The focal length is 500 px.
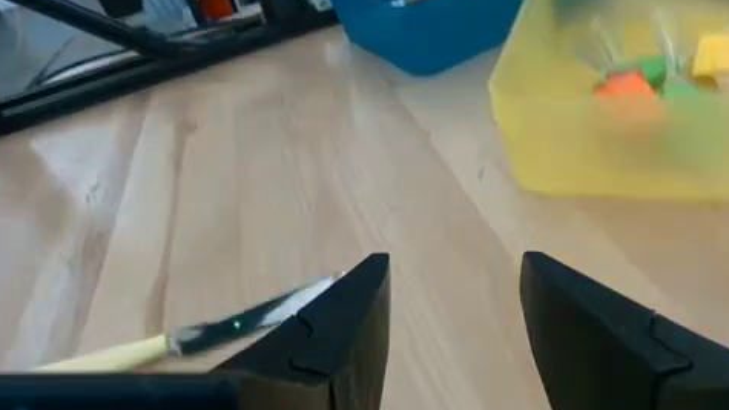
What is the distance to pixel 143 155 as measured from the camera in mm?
454

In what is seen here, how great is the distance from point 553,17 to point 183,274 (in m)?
0.348

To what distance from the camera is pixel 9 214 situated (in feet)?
1.427

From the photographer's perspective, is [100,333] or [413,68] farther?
[413,68]

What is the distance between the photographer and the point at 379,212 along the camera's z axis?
0.307 m

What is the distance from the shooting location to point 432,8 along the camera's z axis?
0.389 metres

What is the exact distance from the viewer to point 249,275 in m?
0.296

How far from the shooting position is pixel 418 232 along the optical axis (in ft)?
0.934

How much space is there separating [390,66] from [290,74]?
11.0 cm

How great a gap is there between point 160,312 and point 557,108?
0.243 metres

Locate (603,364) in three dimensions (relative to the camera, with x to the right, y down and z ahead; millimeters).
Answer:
(34, 23, 68)

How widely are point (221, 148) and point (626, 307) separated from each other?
39.4 centimetres

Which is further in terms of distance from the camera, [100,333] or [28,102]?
[28,102]

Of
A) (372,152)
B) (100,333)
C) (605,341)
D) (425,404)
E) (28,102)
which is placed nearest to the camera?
(605,341)

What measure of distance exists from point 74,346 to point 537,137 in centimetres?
27.8

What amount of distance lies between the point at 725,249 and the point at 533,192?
99 millimetres

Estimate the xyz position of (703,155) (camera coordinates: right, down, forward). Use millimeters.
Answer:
(161, -23, 221)

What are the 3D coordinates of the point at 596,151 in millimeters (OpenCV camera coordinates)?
(118, -27, 242)

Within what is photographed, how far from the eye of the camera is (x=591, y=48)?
0.377 metres

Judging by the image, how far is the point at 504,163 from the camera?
0.311m

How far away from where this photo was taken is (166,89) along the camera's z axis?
0.571 meters

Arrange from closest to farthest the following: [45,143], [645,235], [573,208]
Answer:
[645,235], [573,208], [45,143]

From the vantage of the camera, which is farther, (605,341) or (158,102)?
(158,102)
